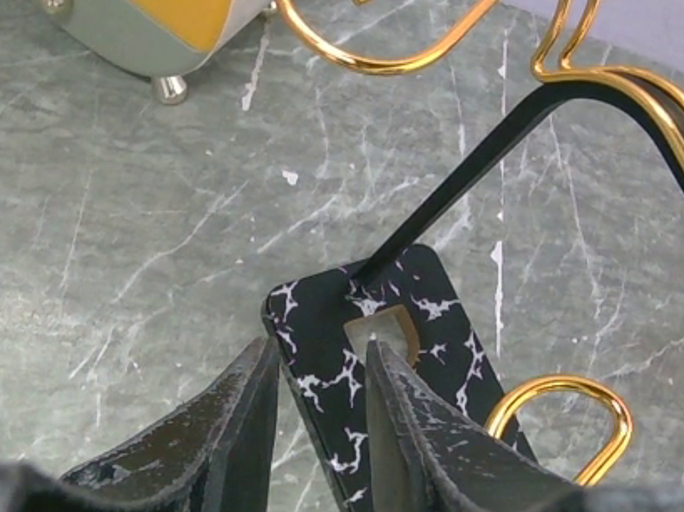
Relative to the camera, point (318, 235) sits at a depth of 48.5 cm.
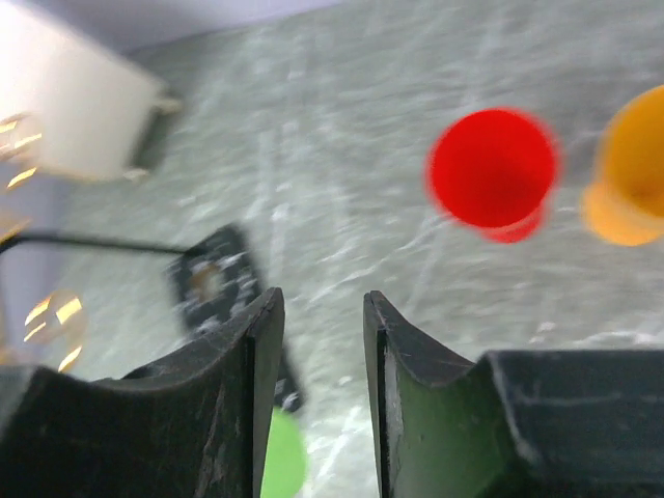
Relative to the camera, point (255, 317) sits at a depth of 11.2 cm.
